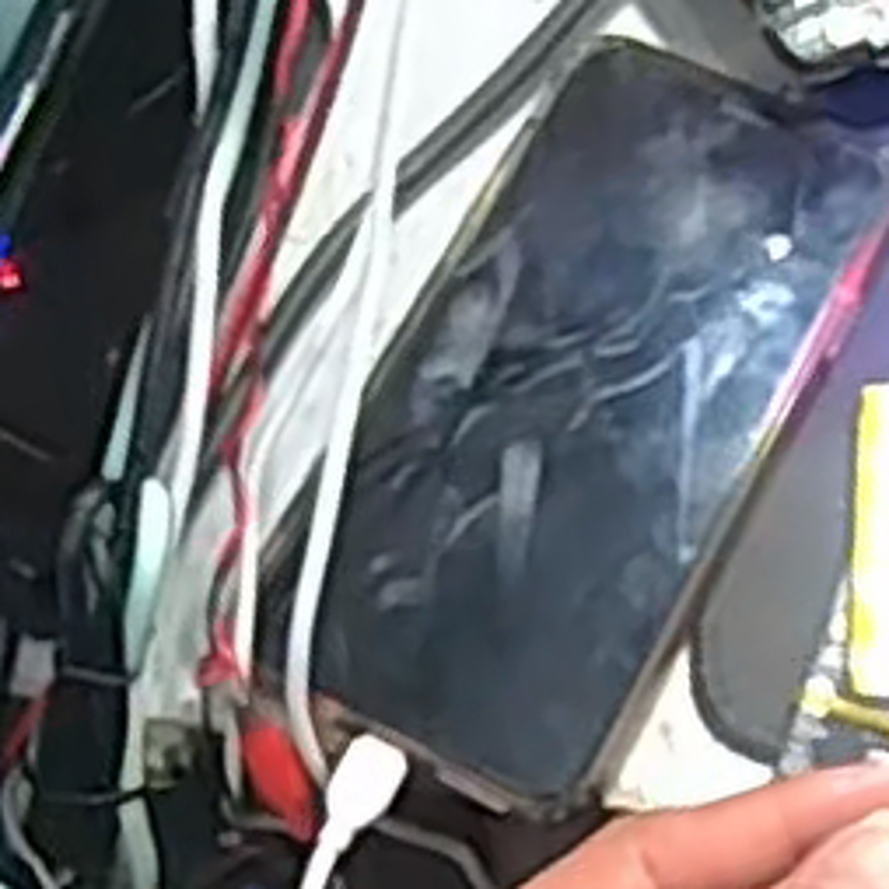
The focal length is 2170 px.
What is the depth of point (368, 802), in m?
0.399
